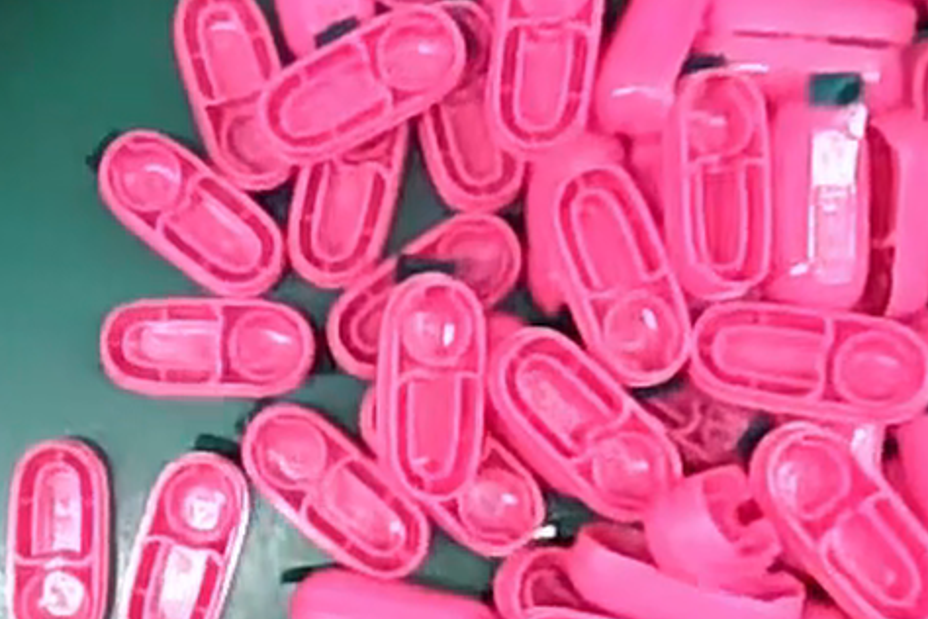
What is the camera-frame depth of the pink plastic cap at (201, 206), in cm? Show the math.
Opposite edges: (104, 147), (278, 283)
True span parallel to the image plane ≈ 3.6 cm
Apparent span = √((278 - 104)² + (283 - 147)²) = 221 px
Focal length ≈ 1470 px
Distance = focal length · true span / apparent span = 1470 · 3.6 / 221 = 23.9 cm
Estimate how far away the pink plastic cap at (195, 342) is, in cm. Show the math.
Opposite edges: (100, 349), (317, 349)
True span parallel to the image plane ≈ 3.5 cm
Apparent span = 317 - 100 = 217 px
Distance = focal length · true span / apparent span = 1470 · 3.5 / 217 = 23.7 cm
